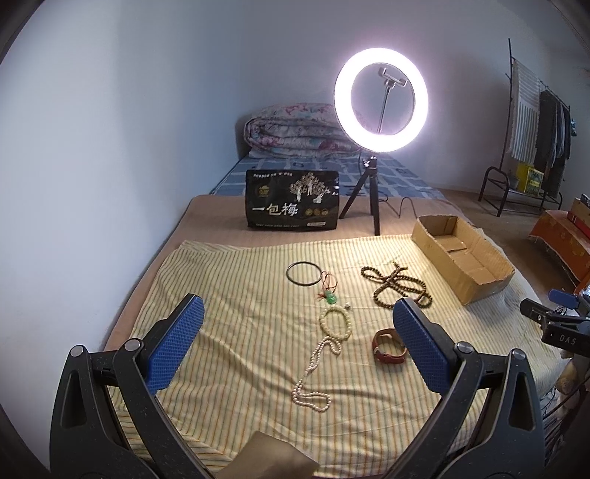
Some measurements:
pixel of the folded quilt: 295,132
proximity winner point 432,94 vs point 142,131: point 142,131
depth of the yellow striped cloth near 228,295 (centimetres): 39.8
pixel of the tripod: 374,184
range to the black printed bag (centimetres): 56.3
